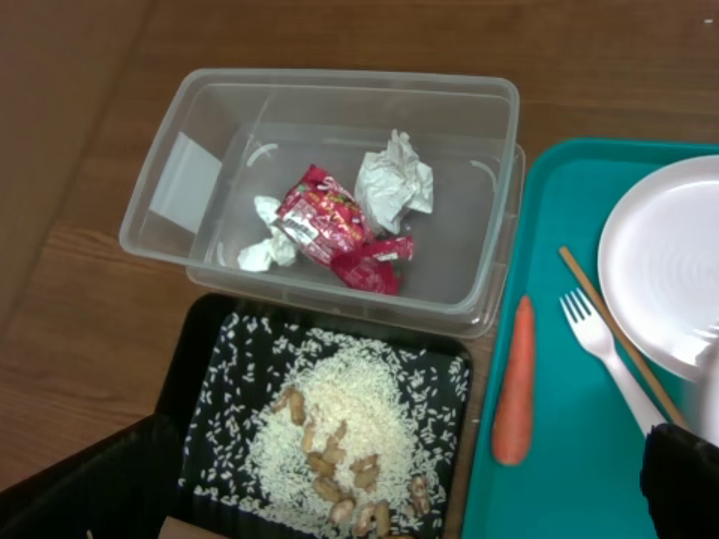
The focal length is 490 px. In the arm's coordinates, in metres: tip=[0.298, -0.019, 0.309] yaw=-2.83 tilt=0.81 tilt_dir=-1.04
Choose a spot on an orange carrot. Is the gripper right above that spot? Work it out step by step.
Orange carrot: at (517, 397)
Spot straight below the gripper: (498, 440)
Error right in the image ≈ 0.015 m
Error up in the image ≈ 0.032 m
Image right, in the arm's axes = (cos(yaw), sin(yaw)) = (cos(-2.83), sin(-2.83)) = (-0.952, -0.307)
Image up, in the arm's axes = (-sin(yaw), cos(yaw)) = (0.307, -0.952)
Move = error right × image right + error up × image up = 0.015 × (-0.952, -0.307) + 0.032 × (0.307, -0.952) = (-0.004, -0.035) m
Goal = tip + move = (0.298, -0.019) + (-0.004, -0.035) = (0.294, -0.054) m
Length of the move = √((-0.004)² + (-0.035)²) = 0.035 m
Lined up (within 0.02 m)? 0.035 ≥ 0.02, so no
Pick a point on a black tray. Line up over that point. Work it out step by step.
Black tray: at (217, 517)
Spot straight below the gripper: (498, 440)
Error right in the image ≈ -0.244 m
Error up in the image ≈ -0.066 m
Image right, in the arm's axes = (cos(yaw), sin(yaw)) = (cos(-2.83), sin(-2.83)) = (-0.952, -0.307)
Image up, in the arm's axes = (-sin(yaw), cos(yaw)) = (0.307, -0.952)
Move = error right × image right + error up × image up = -0.244 × (-0.952, -0.307) + (-0.066) × (0.307, -0.952) = (0.212, 0.138) m
Goal = tip + move = (0.298, -0.019) + (0.212, 0.138) = (0.510, 0.119) m
Length of the move = √(0.212² + 0.138²) = 0.253 m
Lined up before moving (within 0.02 m)? 0.253 ≥ 0.02, so no
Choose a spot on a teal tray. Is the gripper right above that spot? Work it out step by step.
Teal tray: at (569, 494)
Spot straight below the gripper: (498, 440)
Error right in the image ≈ 0.050 m
Error up in the image ≈ -0.038 m
Image right, in the arm's axes = (cos(yaw), sin(yaw)) = (cos(-2.83), sin(-2.83)) = (-0.952, -0.307)
Image up, in the arm's axes = (-sin(yaw), cos(yaw)) = (0.307, -0.952)
Move = error right × image right + error up × image up = 0.050 × (-0.952, -0.307) + (-0.038) × (0.307, -0.952) = (-0.059, 0.021) m
Goal = tip + move = (0.298, -0.019) + (-0.059, 0.021) = (0.239, 0.002) m
Length of the move = √((-0.059)² + 0.021²) = 0.063 m
Lined up (within 0.02 m)? 0.063 ≥ 0.02, so no
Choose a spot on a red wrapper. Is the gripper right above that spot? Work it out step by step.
Red wrapper: at (324, 223)
Spot straight below the gripper: (498, 440)
Error right in the image ≈ -0.140 m
Error up in the image ≈ 0.176 m
Image right, in the arm's axes = (cos(yaw), sin(yaw)) = (cos(-2.83), sin(-2.83)) = (-0.952, -0.307)
Image up, in the arm's axes = (-sin(yaw), cos(yaw)) = (0.307, -0.952)
Move = error right × image right + error up × image up = -0.140 × (-0.952, -0.307) + 0.176 × (0.307, -0.952) = (0.187, -0.125) m
Goal = tip + move = (0.298, -0.019) + (0.187, -0.125) = (0.485, -0.144) m
Length of the move = √(0.187² + (-0.125)²) = 0.225 m
Lined up (within 0.02 m)? 0.225 ≥ 0.02, so no
